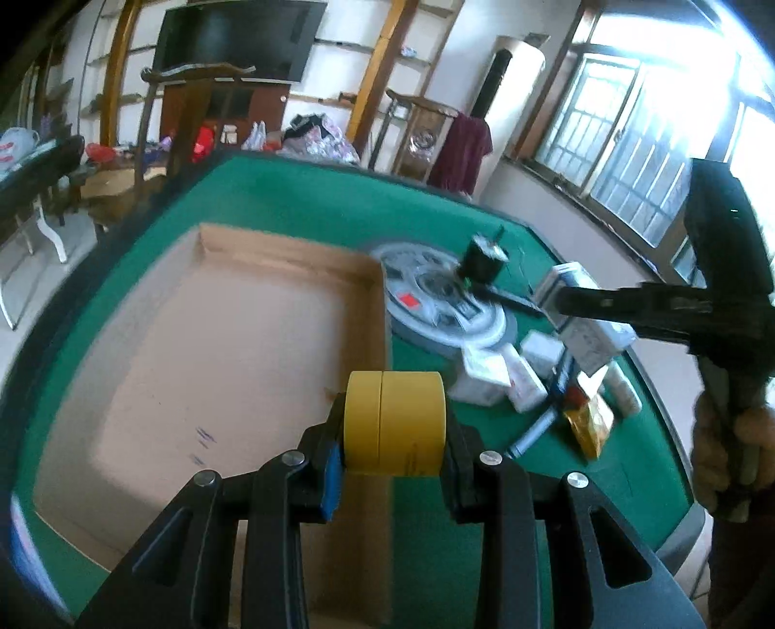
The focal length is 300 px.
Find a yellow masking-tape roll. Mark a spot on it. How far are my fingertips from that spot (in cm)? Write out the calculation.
Where the fingertips would meet: pixel (388, 406), depth ~ 13.1 cm
Yellow masking-tape roll: pixel (395, 421), depth ~ 9.4 cm
Forward = object depth - fingertip depth = 9.4 - 13.1 = -3.7 cm
Right of the fingertips ~ 0.2 cm
Down from the fingertips ~ -0.4 cm
Distance = sqrt(forward**2 + right**2 + down**2) = sqrt((-3.7)**2 + 0.2**2 + (-0.4)**2) = 3.7 cm
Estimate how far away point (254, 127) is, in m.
1.444
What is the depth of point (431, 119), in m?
1.092
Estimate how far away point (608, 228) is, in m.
1.155
